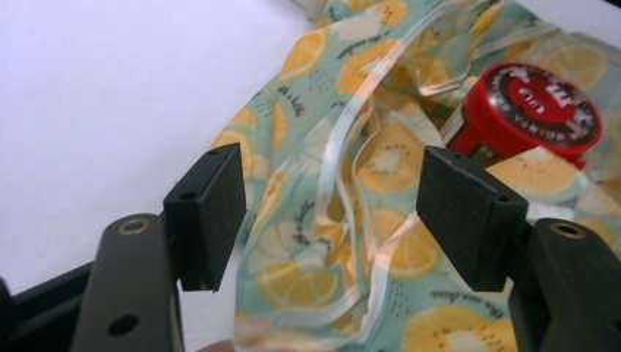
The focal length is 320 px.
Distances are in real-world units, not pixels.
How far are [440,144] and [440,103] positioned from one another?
0.047 meters

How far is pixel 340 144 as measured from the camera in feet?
0.513

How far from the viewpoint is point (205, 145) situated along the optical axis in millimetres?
215

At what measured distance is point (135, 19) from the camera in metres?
0.275

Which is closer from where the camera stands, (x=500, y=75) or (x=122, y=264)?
(x=122, y=264)

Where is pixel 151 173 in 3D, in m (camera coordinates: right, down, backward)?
(-0.100, -0.002, -0.199)

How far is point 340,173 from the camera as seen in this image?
157 millimetres

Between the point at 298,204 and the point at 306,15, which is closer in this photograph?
the point at 298,204

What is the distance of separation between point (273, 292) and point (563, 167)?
5.42 inches

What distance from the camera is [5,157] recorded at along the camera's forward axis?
0.631 feet

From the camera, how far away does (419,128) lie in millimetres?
200

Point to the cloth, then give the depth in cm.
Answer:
(381, 154), 19.6 cm

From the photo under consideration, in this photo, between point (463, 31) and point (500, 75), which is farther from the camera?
point (463, 31)

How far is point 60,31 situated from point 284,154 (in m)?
0.230

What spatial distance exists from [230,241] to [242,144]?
102 millimetres

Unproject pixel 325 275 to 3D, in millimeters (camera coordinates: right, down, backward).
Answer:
(6, 41, -132)

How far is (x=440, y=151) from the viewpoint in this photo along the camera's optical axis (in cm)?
10.2

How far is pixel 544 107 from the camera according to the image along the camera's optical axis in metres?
0.160

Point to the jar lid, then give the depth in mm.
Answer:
(530, 110), 159 mm
